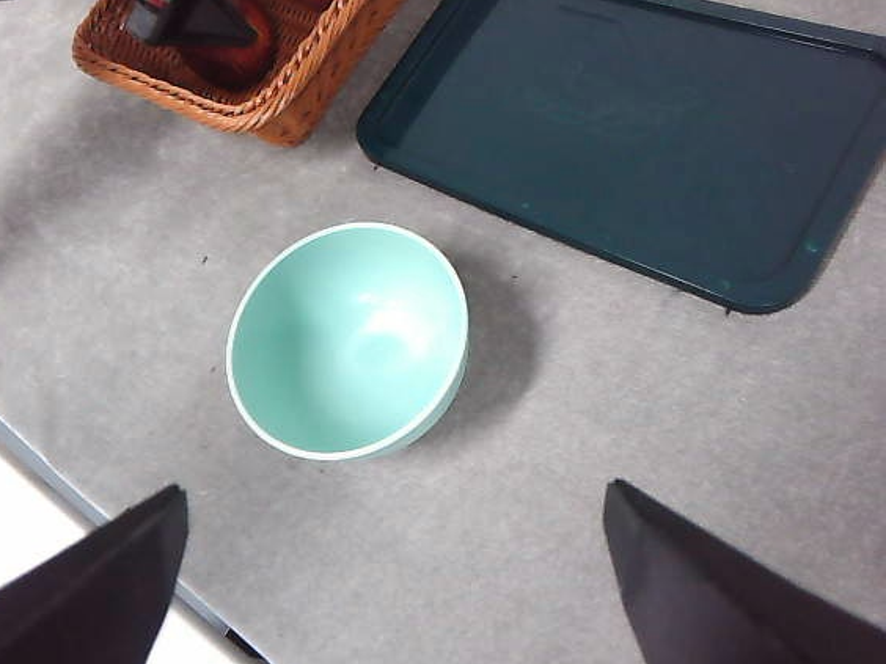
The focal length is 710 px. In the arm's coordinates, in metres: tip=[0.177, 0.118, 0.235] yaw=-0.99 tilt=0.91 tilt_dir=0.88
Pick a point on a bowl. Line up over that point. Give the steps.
Bowl: pixel (347, 341)
Spot straight below the gripper: (567, 627)
Error right in the image ≈ -0.102 m
Error up in the image ≈ 0.146 m
Image right, in the arm's axes = (cos(yaw), sin(yaw)) = (cos(-0.99), sin(-0.99)) = (0.549, -0.836)
Image up, in the arm's axes = (-sin(yaw), cos(yaw)) = (0.836, 0.549)
Move = error right × image right + error up × image up = -0.102 × (0.549, -0.836) + 0.146 × (0.836, 0.549) = (0.066, 0.165) m
Target = tip + move = (0.177, 0.118) + (0.066, 0.165) = (0.243, 0.283) m
Distance to move = √(0.066² + 0.165²) = 0.178 m
Already lined up (within 0.02 m)? 0.178 ≥ 0.02, so no
